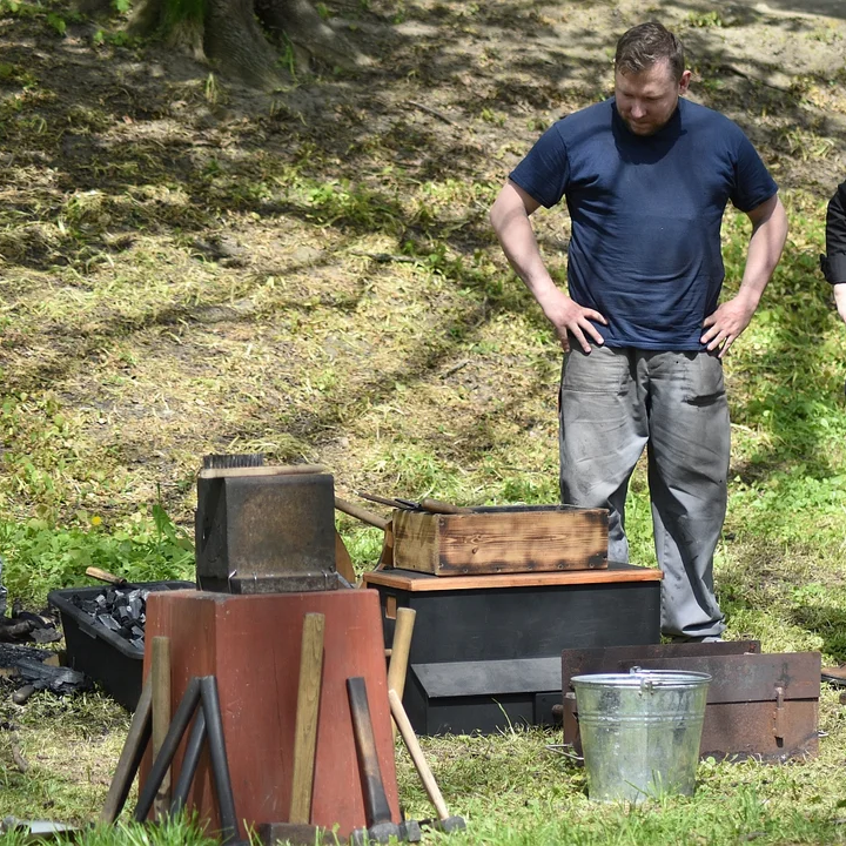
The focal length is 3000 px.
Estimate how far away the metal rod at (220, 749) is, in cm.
705.9
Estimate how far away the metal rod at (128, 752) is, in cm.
756.6
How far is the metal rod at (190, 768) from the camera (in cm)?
707.0
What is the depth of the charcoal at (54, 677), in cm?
1101.6
